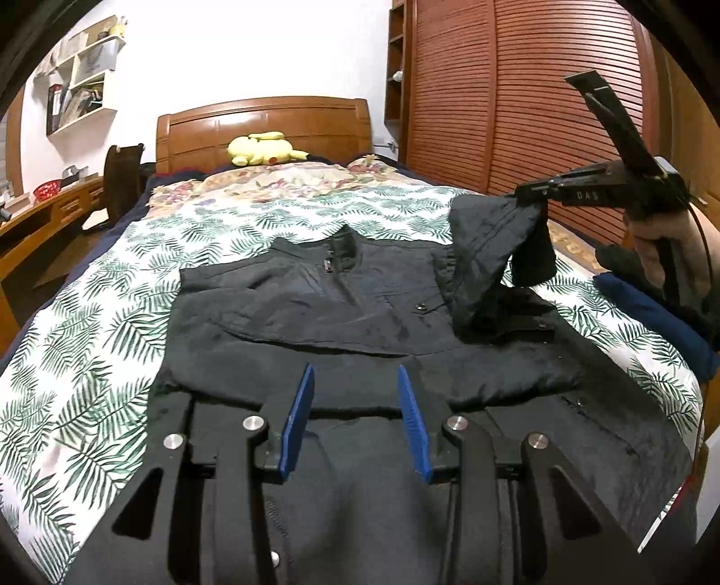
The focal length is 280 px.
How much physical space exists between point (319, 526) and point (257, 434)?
0.118 m

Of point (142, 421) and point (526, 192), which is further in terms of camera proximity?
point (526, 192)

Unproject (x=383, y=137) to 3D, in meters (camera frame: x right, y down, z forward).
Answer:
(0.199, -1.239, 1.849)

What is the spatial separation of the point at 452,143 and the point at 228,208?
1.069m

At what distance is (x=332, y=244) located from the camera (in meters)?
0.450

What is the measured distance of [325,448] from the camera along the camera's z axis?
0.595ft

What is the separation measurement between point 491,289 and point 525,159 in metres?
0.902

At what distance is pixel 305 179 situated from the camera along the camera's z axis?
1.224 meters

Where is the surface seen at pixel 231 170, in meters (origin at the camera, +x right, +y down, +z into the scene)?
(-0.682, -0.701, 1.272)

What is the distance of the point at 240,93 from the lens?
51.42 inches

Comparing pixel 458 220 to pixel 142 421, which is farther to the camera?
pixel 458 220

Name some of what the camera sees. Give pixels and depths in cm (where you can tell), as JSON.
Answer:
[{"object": "leaf-print bedspread", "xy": [81, 351]}, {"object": "sleeve", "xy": [495, 252], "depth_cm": 24.5}]

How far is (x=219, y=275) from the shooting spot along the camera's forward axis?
0.383 metres

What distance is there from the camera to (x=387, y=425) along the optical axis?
20.2cm

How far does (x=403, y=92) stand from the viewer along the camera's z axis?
1.308 meters

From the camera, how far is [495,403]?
0.700 ft

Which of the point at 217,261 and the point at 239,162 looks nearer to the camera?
the point at 217,261

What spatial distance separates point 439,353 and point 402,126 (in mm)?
1630
